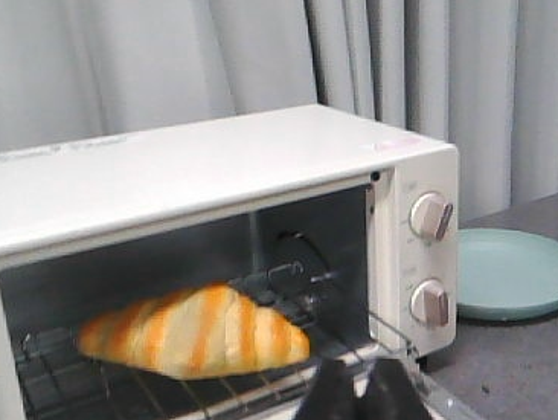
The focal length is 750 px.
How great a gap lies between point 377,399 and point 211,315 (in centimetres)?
40.4

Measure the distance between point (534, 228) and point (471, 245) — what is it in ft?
0.427

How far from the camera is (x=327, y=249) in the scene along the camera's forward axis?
2.063ft

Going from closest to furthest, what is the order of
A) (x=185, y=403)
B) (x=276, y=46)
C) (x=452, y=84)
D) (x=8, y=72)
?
(x=185, y=403), (x=8, y=72), (x=276, y=46), (x=452, y=84)

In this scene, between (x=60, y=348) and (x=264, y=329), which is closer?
(x=264, y=329)

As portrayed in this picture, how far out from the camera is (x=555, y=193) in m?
1.057

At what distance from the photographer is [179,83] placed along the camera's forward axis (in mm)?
709

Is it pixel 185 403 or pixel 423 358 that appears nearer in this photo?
pixel 185 403

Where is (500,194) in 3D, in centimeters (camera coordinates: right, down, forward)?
(29.8, -2.0, 98.8)

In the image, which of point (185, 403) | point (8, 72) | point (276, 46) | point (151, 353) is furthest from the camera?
point (276, 46)

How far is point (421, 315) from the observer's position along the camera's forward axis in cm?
57.5

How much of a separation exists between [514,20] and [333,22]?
27.2 centimetres

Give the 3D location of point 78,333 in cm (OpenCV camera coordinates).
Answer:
(-13.4, 8.3, 53.0)

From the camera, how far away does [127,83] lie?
0.698m

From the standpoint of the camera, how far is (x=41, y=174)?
0.531m

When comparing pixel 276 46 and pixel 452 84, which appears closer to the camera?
pixel 276 46

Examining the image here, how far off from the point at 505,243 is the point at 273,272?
289mm

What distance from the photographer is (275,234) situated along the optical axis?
27.32 inches

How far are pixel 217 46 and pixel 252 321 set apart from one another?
324 mm

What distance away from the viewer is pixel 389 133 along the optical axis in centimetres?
58.6

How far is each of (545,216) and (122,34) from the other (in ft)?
1.879

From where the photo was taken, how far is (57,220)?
44.3cm

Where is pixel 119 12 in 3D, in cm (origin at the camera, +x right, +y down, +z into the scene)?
(-13.8, -17.2, 67.6)
